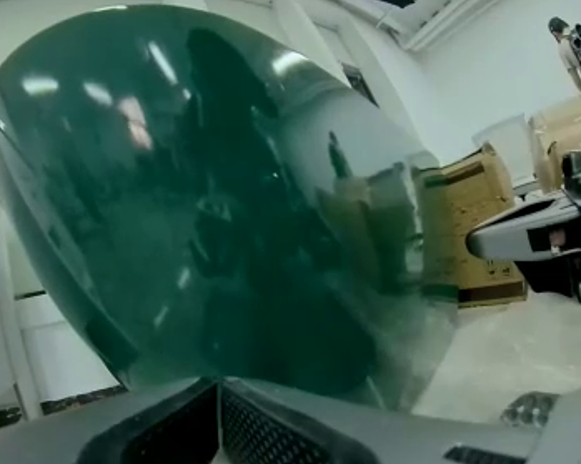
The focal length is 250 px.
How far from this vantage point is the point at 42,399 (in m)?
0.412

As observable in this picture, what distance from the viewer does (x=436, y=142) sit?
240.4cm

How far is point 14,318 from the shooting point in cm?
41.9

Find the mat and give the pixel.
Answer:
[528,408]

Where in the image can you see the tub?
[205,215]

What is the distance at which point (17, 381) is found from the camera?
1.170 ft

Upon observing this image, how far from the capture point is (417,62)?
3.126 m

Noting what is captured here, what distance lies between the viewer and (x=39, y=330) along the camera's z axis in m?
0.474
